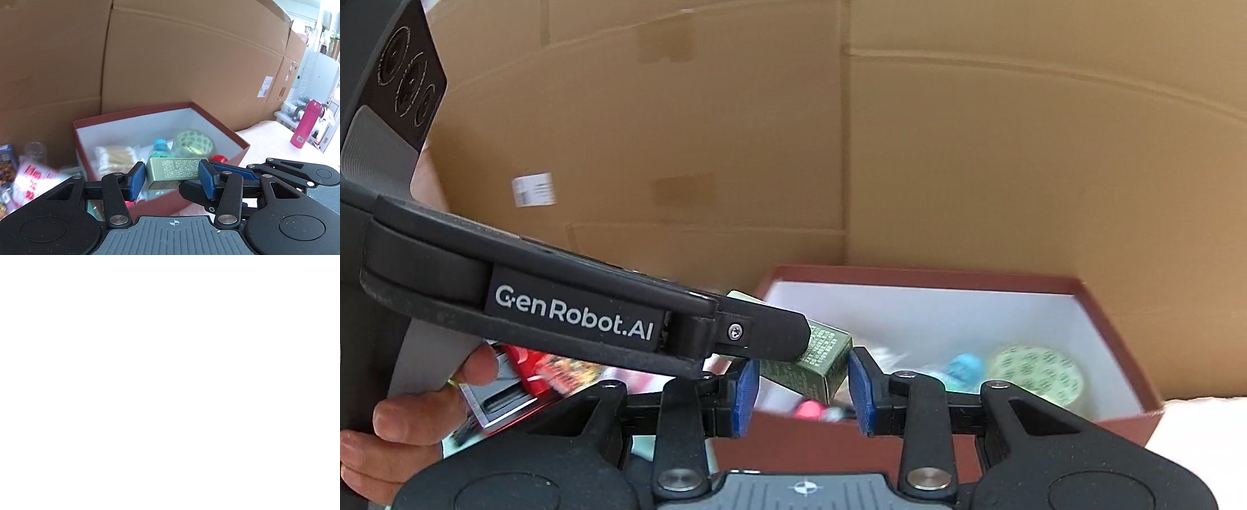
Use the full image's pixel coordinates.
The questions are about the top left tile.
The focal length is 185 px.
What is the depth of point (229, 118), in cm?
61.2
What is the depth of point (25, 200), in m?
0.19
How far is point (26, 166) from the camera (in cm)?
21.7
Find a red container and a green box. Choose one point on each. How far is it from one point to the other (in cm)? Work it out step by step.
Red container: pixel (237, 138), depth: about 36.4 cm
Green box: pixel (174, 172), depth: about 14.0 cm
Difference in the image plane: about 13.2 cm
Depth difference = 36.4 - 14.0 = 22.4 cm
Total distance = sqrt(difference in the image plane^2 + depth difference^2) = sqrt(13.2^2 + 22.4^2) = 26.0 cm
